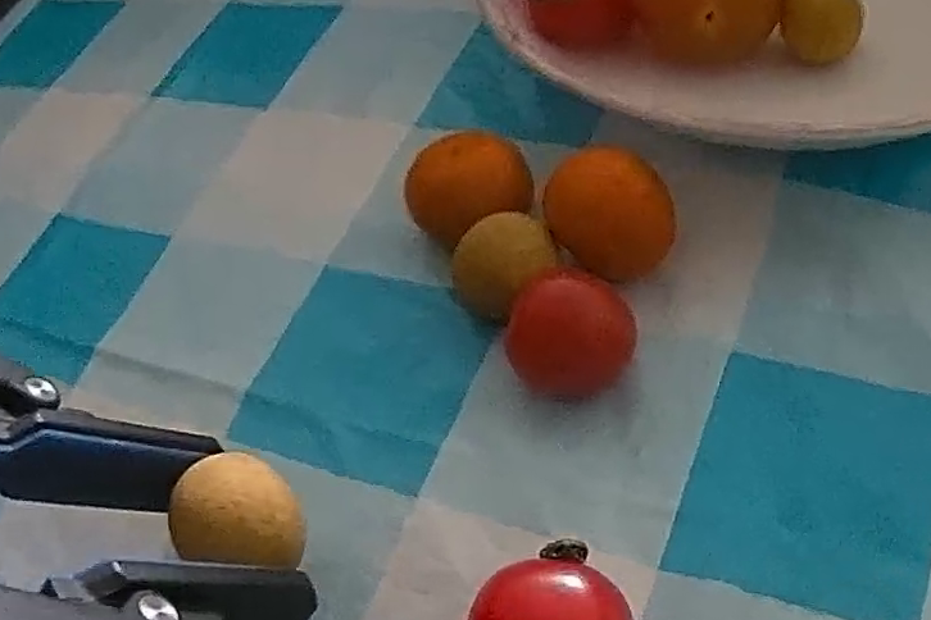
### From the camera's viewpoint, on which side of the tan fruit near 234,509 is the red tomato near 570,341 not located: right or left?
Left

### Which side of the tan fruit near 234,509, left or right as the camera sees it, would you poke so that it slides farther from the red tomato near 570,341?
Right

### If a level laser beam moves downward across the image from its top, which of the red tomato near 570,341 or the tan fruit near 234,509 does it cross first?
The red tomato

